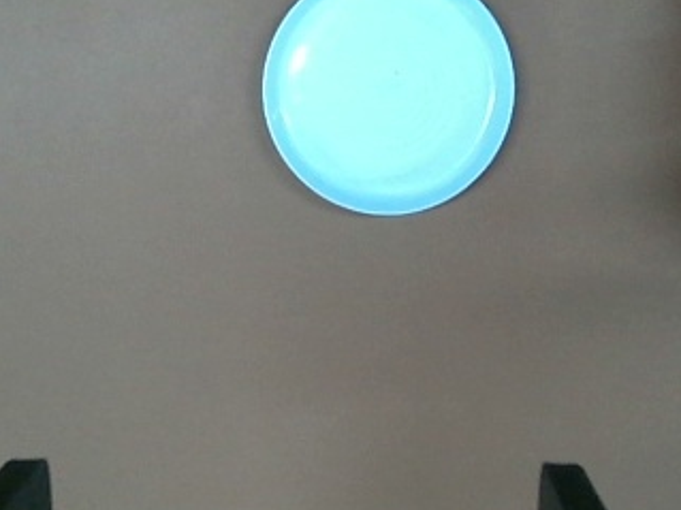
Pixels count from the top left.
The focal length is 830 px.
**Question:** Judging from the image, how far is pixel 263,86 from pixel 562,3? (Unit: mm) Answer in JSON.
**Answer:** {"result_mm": 231}

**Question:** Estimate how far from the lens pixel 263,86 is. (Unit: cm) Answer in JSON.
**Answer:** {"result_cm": 60.9}

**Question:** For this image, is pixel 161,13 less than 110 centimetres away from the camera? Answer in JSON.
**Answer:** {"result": true}

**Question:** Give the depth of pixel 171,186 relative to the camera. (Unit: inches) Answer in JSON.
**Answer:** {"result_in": 25.3}

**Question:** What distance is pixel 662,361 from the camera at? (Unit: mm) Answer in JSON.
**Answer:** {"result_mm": 651}

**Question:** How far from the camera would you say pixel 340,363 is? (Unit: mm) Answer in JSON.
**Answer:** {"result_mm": 664}

